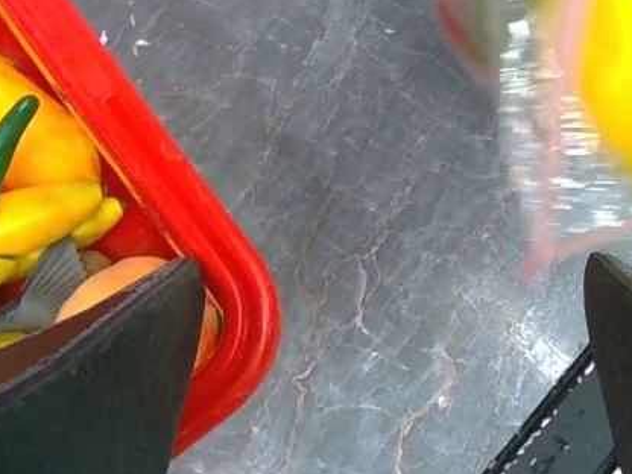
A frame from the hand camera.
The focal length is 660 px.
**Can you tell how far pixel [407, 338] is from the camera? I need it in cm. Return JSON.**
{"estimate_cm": 38}

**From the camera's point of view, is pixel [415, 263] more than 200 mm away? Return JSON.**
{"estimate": true}

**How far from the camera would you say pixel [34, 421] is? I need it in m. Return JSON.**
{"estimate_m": 0.09}

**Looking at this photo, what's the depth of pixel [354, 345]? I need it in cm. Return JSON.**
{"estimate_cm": 38}

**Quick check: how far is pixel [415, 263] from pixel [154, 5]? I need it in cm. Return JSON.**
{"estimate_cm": 24}

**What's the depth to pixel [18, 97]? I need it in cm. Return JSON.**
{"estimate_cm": 36}

